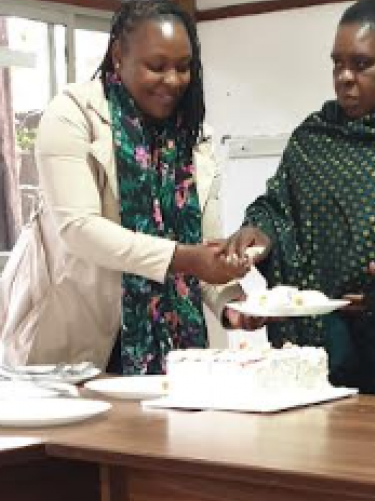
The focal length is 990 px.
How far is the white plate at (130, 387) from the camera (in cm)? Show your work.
Opposite edges: (83, 387), (168, 387)
Physical span ≈ 12.8 cm
Apparent span = 168 - 83 = 85 px
Depth = focal length · physical span / apparent span = 990 · 12.8 / 85 = 149.1 cm
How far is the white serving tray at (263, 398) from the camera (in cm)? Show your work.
Opposite edges: (143, 405), (350, 397)
Physical span ≈ 28.3 cm
Apparent span = √((350 - 143)² + (405 - 397)²) = 207 px
Depth = focal length · physical span / apparent span = 990 · 28.3 / 207 = 135.3 cm
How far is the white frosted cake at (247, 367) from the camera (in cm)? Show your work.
Opposite edges: (166, 372), (327, 366)
Physical span ≈ 22.5 cm
Apparent span = √((327 - 166)² + (372 - 366)²) = 161 px
Depth = focal length · physical span / apparent span = 990 · 22.5 / 161 = 138.4 cm
